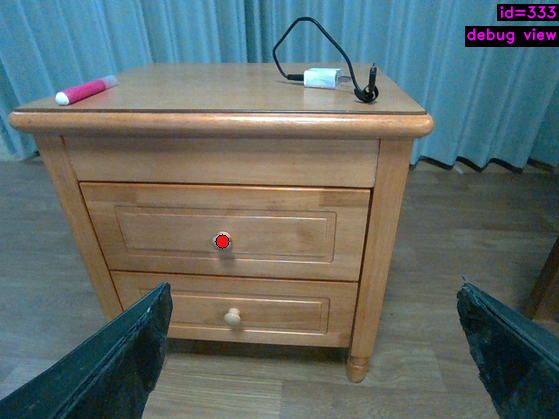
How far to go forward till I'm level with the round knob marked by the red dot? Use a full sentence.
The forward distance from the fingertips along the gripper's pointing direction to the round knob marked by the red dot is 30cm.
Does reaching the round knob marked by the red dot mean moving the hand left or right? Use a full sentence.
The round knob marked by the red dot is positioned to the gripper's left.
